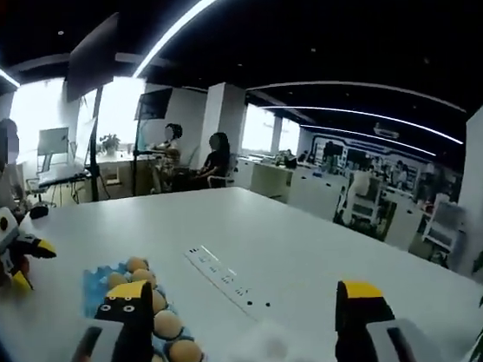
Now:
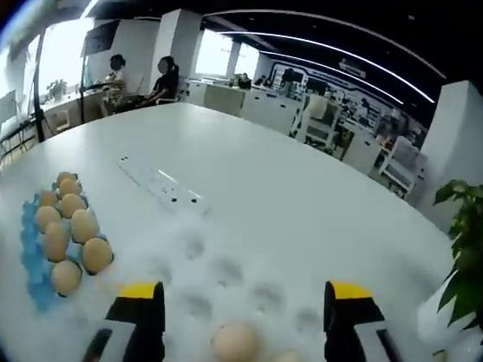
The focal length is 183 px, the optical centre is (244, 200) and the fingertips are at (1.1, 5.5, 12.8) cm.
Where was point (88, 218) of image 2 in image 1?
[173, 318]
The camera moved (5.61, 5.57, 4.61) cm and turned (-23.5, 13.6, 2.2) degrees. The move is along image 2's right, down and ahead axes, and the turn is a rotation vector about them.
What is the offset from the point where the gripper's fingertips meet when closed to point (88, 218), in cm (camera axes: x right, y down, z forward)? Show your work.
Match in image 1: (173, 318)
Lens distortion: too large to triangulate
Estimated depth ≈ 15.8 cm
Right of the camera ≈ -18.4 cm
Down from the camera ≈ 2.1 cm
Offset = (right, down, depth) - fingertips = (-18.4, 2.1, 15.8) - (1.1, 5.5, 12.8) = (-19.5, -3.4, 3.0) cm
Would closing now pinch that exact spot? no
